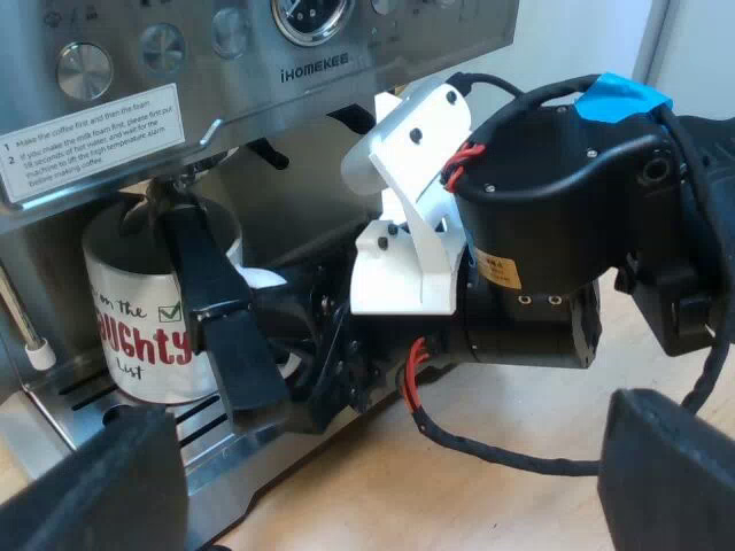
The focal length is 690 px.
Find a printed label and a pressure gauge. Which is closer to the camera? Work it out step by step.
Printed label: at (47, 155), depth ≈ 24.2 cm
Pressure gauge: at (307, 22), depth ≈ 29.7 cm
Depths: 24.2 < 29.7
Closer to the camera: printed label
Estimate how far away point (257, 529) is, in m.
0.408
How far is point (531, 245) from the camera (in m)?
0.256
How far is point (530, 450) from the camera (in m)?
0.463
